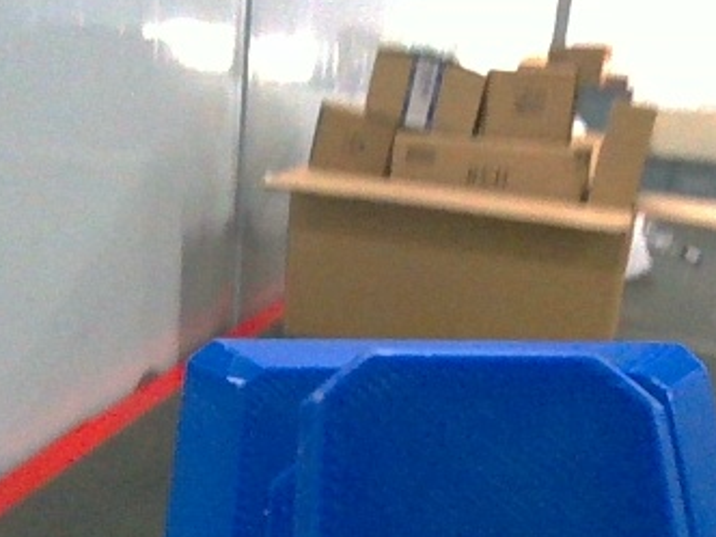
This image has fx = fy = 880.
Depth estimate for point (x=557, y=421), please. 6.8cm
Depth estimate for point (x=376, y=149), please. 125.1cm
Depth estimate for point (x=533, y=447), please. 6.7cm
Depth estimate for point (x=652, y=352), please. 7.7cm
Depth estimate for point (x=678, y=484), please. 6.7cm
